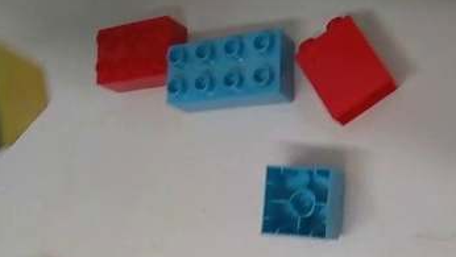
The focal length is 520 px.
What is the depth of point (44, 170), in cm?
32.6
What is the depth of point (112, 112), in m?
0.31
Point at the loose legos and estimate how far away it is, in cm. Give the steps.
Position in the image: (302, 202)
Endpoints: (264, 198), (343, 204)
Size in the image = √((343 - 264)² + (204 - 198)²) = 79 px
Real size ≈ 3.6 cm
Distance from the camera = focal length · real size / size in the image = 520 · 3.6 / 79 = 23.7 cm
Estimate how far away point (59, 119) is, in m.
0.32
